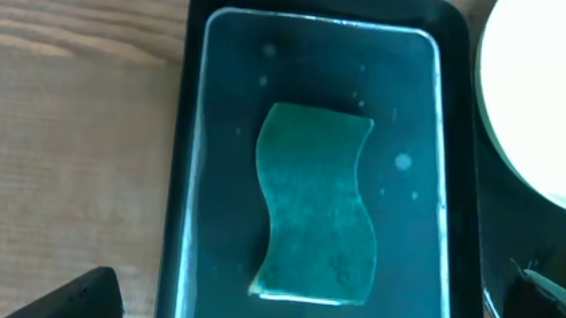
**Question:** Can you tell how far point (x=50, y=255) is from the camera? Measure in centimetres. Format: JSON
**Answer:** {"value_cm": 26.9}

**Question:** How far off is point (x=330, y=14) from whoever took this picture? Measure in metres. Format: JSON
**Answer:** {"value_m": 0.309}

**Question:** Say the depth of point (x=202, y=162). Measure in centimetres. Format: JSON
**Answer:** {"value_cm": 28.5}

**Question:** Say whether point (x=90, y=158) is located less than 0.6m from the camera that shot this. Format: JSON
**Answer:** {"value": true}

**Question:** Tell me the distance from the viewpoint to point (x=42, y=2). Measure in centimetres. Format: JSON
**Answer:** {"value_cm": 29.8}

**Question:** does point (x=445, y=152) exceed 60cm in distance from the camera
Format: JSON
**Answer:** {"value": false}

